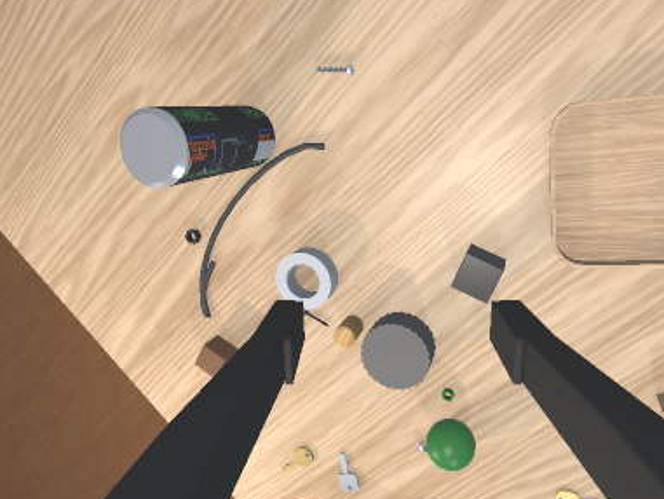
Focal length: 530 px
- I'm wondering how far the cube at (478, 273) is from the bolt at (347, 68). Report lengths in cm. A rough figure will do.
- Taking depth into account, the bolt at (347, 68) and the cube at (478, 273) are 19 cm apart.
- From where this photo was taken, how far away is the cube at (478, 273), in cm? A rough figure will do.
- The depth of the cube at (478, 273) is 40 cm.
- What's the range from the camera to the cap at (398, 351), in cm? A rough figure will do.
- The depth of the cap at (398, 351) is 44 cm.
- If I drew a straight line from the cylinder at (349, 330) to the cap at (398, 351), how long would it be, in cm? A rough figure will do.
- As the crow flies, the cylinder at (349, 330) to the cap at (398, 351) is 5 cm.
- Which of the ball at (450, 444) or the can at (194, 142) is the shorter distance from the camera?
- Between the can at (194, 142) and the ball at (450, 444), the nearer to the camera turns out to be the can.
